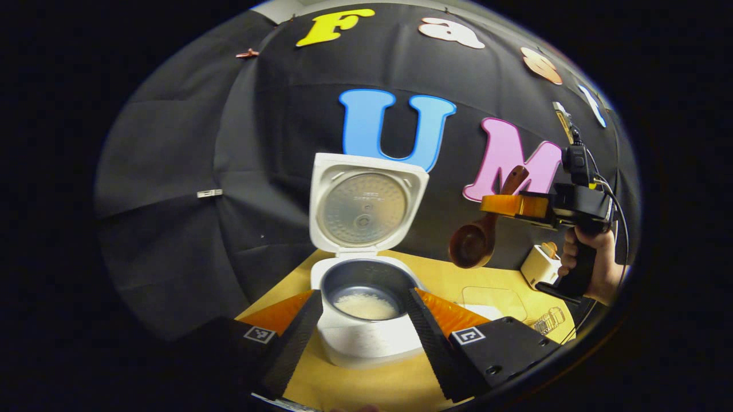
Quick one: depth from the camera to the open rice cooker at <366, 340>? 16.9 centimeters
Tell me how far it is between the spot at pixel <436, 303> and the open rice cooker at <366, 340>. 12.7 centimeters
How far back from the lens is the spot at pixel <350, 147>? 51.3 centimeters
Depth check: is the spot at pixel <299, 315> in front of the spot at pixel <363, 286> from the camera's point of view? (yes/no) Yes
